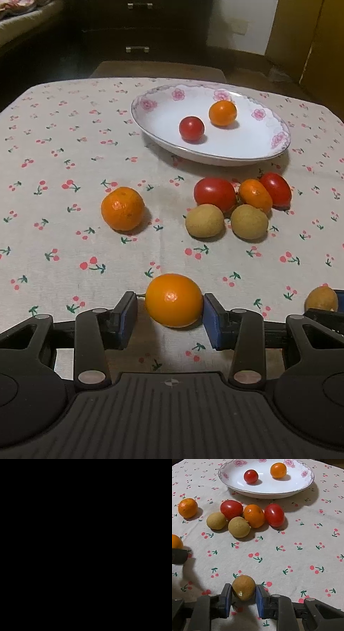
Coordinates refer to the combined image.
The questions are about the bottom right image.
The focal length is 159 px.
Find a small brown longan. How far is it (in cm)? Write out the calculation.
Pixel: (244, 587)
Edge pixels: (236, 596), (252, 578)
Apparent span = √((252 − 236)² + (596 − 578)²) = 24 px
Actual span ≈ 2.2 cm
Distance from the camera = focal length × actual span ÷ apparent span = 159 × 2.2 ÷ 24 = 14.6 cm
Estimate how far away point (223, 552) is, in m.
0.215
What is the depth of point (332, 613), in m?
0.071
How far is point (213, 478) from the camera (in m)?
0.333
